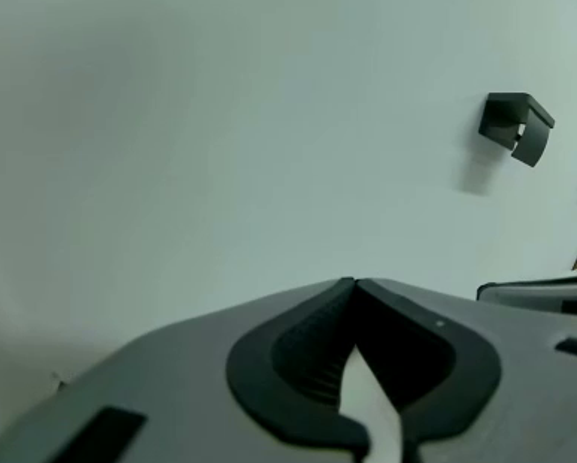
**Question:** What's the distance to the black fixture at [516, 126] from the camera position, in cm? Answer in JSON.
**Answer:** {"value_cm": 26.5}

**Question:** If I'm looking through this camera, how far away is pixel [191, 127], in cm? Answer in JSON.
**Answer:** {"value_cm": 30.5}

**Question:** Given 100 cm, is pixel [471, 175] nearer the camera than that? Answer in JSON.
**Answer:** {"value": true}

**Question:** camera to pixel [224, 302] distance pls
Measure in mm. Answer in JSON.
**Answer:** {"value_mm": 460}

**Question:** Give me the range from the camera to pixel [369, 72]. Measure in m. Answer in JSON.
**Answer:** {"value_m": 0.280}

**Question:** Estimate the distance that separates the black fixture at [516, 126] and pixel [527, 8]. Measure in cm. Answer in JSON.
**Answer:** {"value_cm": 40.5}

